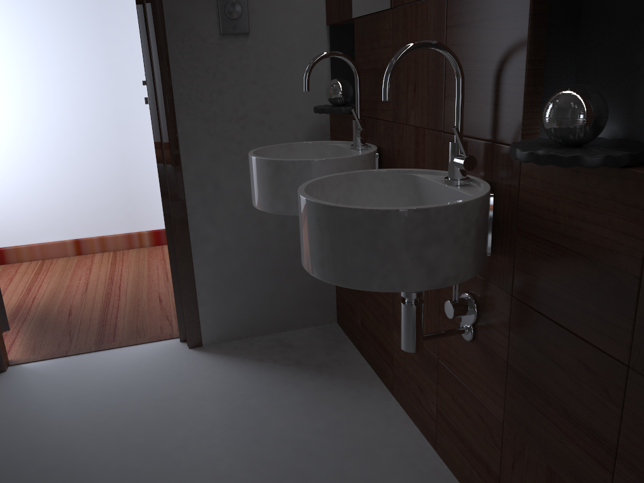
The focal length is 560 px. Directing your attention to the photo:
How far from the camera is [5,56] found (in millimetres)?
3237

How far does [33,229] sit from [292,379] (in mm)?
2315

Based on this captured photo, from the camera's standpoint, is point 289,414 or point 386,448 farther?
point 289,414

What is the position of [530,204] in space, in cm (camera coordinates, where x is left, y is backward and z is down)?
(-41, -110, -7)

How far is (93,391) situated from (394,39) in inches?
64.1

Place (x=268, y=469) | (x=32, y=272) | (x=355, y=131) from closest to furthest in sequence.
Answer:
(x=268, y=469), (x=355, y=131), (x=32, y=272)

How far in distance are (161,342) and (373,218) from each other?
1.68m

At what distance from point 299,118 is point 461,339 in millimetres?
1180

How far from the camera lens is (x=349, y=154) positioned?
184cm

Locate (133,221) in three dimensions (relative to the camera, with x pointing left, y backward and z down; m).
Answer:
(1.26, -3.70, -0.13)

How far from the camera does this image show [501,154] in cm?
117

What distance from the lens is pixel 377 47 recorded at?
5.64 feet

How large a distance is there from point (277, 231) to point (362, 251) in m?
1.30

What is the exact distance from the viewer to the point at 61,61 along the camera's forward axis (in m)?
3.33

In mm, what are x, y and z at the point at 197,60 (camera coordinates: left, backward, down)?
(462, -2065, -669)

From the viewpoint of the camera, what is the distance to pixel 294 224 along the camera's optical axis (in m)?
2.35

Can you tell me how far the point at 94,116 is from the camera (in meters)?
3.46

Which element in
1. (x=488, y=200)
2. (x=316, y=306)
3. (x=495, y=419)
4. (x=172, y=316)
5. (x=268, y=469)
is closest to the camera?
(x=488, y=200)

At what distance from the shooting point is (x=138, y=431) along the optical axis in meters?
1.84

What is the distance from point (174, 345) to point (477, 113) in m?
1.69

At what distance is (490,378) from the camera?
132 centimetres

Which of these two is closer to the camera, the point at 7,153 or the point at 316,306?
the point at 316,306

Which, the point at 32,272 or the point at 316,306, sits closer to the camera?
the point at 316,306
